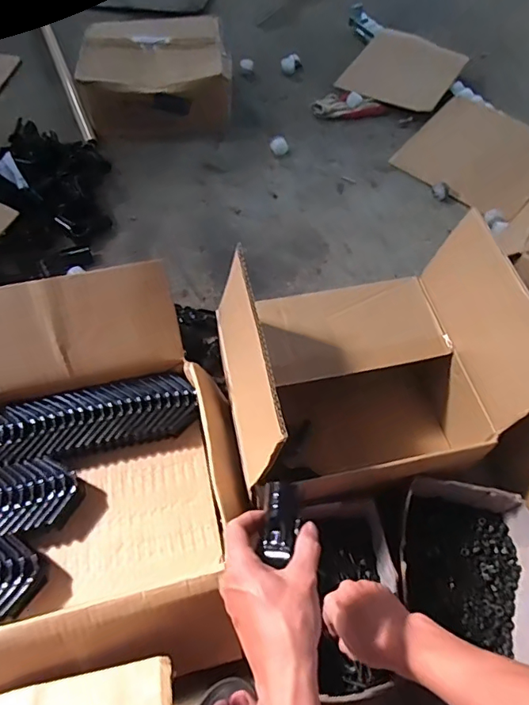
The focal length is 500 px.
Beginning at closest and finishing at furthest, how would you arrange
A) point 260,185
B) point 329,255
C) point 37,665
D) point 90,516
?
point 37,665 → point 90,516 → point 329,255 → point 260,185

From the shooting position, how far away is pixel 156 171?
1089 millimetres

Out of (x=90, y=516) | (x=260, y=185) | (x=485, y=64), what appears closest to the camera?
(x=90, y=516)

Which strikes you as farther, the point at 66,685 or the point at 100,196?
the point at 100,196

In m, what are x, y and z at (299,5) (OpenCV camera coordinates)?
(0.101, -0.997, 1.441)

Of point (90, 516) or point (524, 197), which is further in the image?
point (524, 197)

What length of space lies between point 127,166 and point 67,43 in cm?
54.1

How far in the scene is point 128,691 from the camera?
1.638 ft

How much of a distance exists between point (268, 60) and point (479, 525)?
1.238 meters

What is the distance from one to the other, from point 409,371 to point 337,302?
0.155 m

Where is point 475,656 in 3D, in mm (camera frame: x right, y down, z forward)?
(171, 247, 408)

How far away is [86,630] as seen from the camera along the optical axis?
515mm

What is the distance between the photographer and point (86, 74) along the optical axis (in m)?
1.052

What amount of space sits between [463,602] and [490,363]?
0.302 m

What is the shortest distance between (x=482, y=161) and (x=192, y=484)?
2.966 ft

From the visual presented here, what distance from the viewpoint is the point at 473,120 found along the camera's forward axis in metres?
1.102

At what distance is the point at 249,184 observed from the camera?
1.077 meters

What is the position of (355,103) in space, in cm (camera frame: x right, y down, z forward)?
(21.8, -60.0, 120.8)

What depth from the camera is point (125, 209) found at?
1021 millimetres

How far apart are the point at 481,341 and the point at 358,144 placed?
0.714 m

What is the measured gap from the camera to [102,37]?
110.9cm

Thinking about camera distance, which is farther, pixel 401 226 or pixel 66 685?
pixel 401 226

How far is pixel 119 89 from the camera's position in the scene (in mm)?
1054
